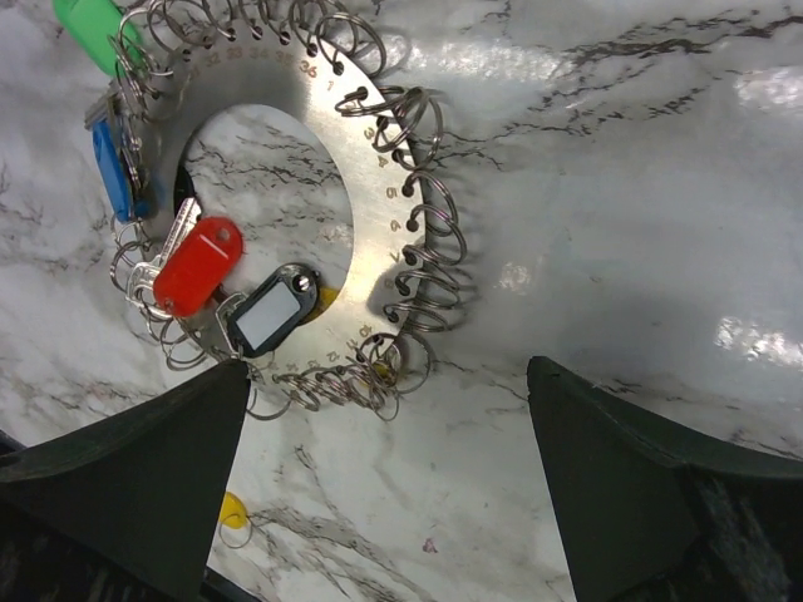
> The gripper tips — how far from the red key at [210, 250]?
(A) 3.9 inches
(B) 7.2 inches
(C) 24.8 inches
(D) 13.4 inches
A
> With 4 inches more along my pointing direction, would I still be short of the green key at [90, 21]?
(A) Yes
(B) No
A
> lateral delta fingertips to the green key at [90, 21]
(A) 4.6 inches to the left
(B) 4.6 inches to the right
A
